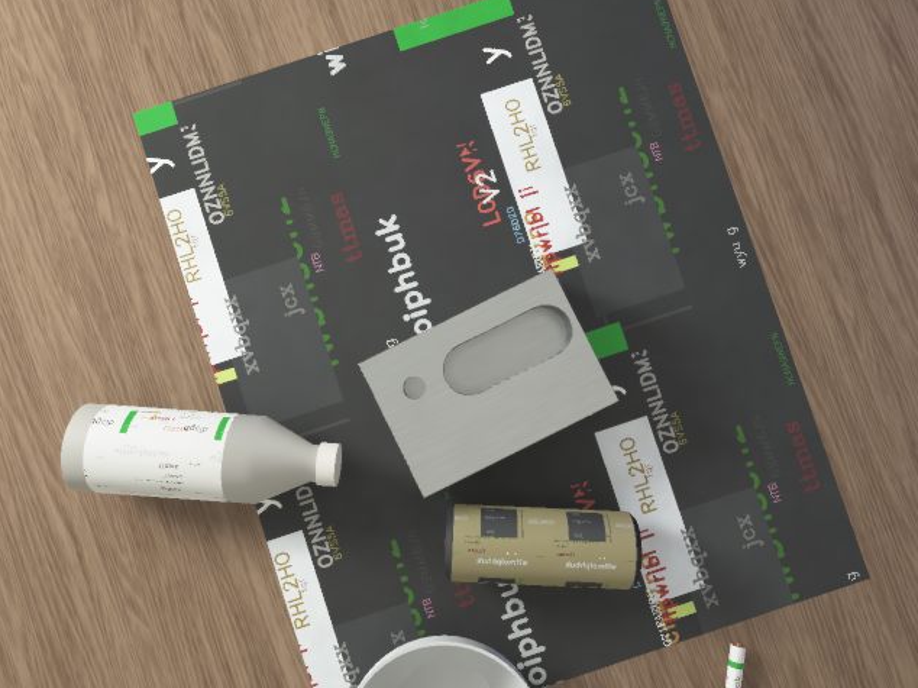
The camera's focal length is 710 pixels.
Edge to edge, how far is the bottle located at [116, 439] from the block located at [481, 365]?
39 mm
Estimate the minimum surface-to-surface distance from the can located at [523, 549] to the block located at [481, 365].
16 mm
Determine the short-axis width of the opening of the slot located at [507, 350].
37 mm
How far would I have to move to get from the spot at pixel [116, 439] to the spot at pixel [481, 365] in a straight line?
254 mm
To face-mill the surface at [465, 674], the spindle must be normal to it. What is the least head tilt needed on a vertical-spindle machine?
1 deg
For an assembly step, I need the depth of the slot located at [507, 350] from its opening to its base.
26 mm
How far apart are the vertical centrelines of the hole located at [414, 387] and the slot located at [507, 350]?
69 mm
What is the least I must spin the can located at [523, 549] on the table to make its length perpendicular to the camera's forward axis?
3 deg
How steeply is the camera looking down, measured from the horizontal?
88 deg
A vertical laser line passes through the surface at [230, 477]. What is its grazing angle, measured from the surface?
72 deg
